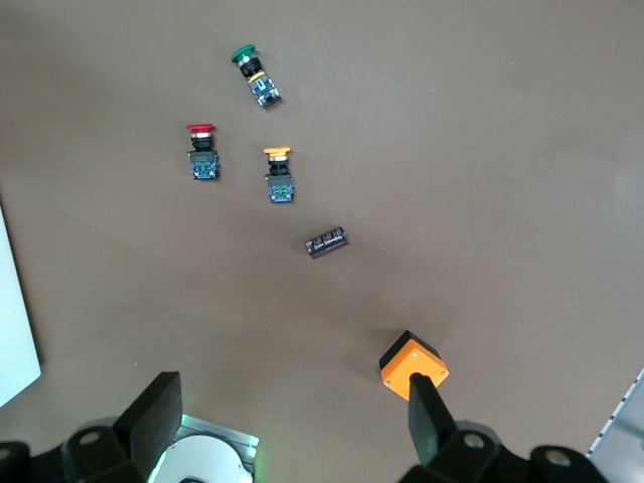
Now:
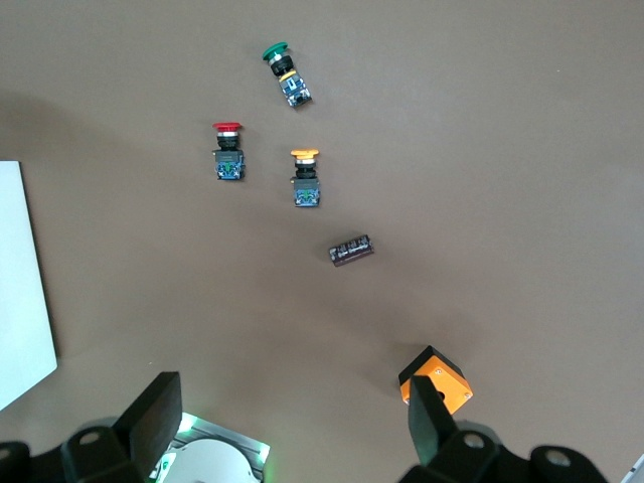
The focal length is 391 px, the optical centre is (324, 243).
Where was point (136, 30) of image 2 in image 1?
[105, 37]
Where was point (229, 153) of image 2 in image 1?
[204, 153]
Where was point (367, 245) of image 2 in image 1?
[342, 236]
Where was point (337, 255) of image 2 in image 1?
[313, 247]
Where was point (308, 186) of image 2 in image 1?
[282, 182]
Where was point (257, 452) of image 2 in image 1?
[246, 445]
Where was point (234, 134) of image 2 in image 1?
[208, 135]
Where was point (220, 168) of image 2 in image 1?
[196, 168]
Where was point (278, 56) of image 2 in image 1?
[246, 58]
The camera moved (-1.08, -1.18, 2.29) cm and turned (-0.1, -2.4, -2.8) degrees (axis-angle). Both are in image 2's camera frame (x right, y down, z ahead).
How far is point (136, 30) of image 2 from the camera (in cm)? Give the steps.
Match in image 1: (105, 37)
Lens distortion: small
With the camera's turn undone = (105, 37) rotated by (0.1, 2.4, 2.8) degrees = (136, 31)
Disparity in y = 31 - 30 = 1 px, too small to triangulate
Depth by eye: about 53.1 cm
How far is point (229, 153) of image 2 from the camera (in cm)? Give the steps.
Match in image 1: (204, 153)
Lens distortion: small
With the camera's turn undone = (204, 153) rotated by (0.1, 2.4, 2.8) degrees = (226, 148)
Disparity in y = 148 - 153 = -5 px, too small to triangulate
Depth by eye: about 53.8 cm
